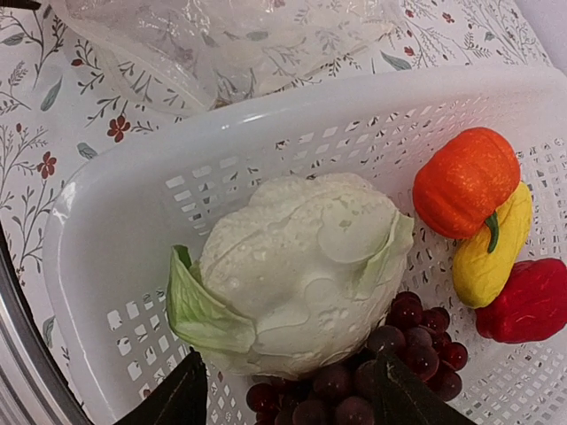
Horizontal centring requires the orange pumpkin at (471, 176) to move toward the left.
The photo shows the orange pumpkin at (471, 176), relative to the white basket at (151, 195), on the right.
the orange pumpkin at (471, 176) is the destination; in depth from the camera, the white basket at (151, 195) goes farther
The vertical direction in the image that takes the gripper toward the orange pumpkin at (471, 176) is up.
